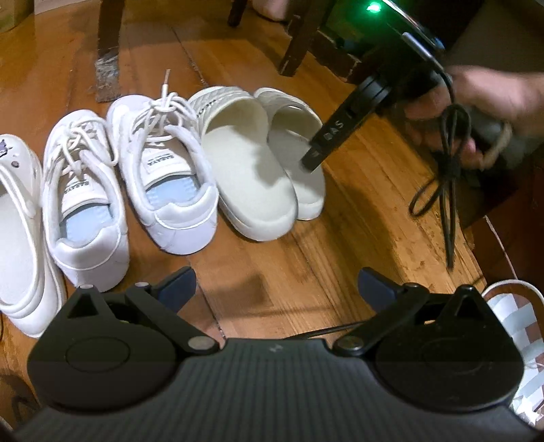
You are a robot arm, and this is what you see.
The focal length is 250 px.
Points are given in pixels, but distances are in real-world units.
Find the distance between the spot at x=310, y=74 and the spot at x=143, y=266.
62.4 cm
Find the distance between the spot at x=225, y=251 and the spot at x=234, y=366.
23.6 cm
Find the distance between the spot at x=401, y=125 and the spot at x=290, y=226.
57.2 cm
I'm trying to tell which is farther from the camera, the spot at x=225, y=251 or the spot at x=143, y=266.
the spot at x=225, y=251
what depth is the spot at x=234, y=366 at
5.3 cm
